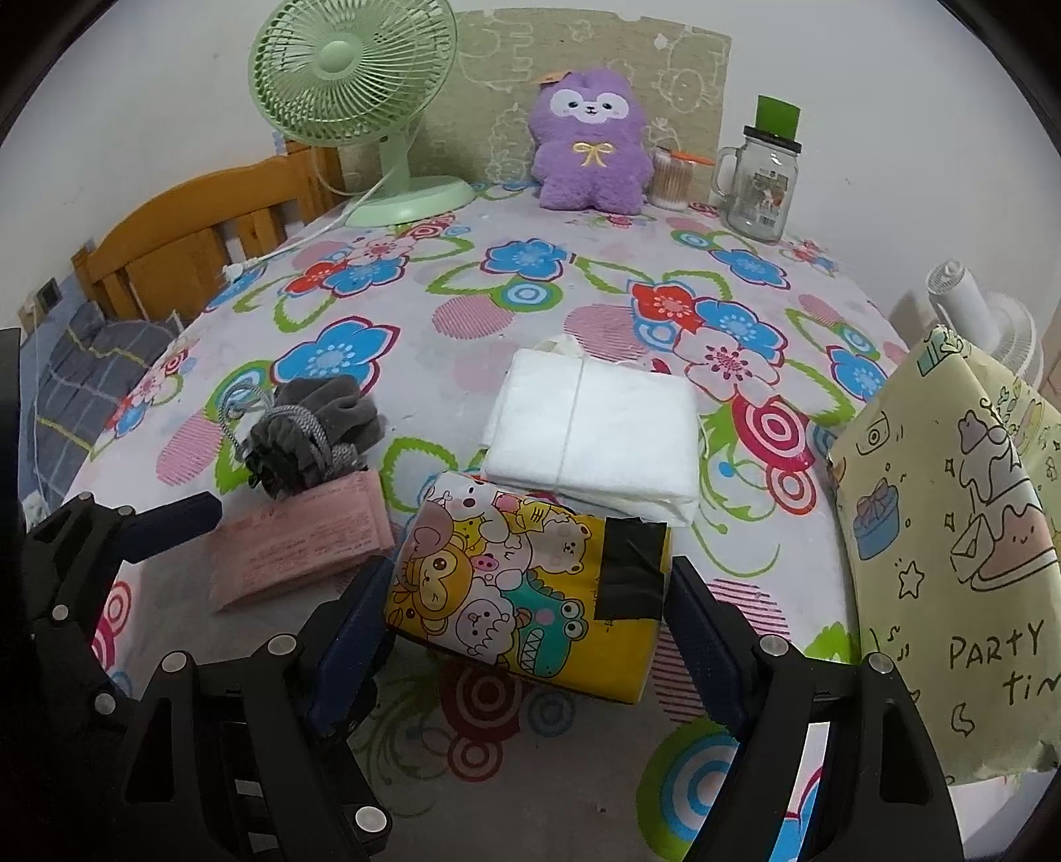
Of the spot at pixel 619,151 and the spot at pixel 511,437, the spot at pixel 619,151 is higher.
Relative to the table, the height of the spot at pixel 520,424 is 2.2 centimetres.
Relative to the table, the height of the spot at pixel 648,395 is 2.5 centimetres.
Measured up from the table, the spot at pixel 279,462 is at 2.8 centimetres.
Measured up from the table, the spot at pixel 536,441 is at 2.1 centimetres.
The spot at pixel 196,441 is 0.0 centimetres above the table.
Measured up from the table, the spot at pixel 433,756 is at 0.0 centimetres.
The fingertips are 1.5 centimetres off the table.
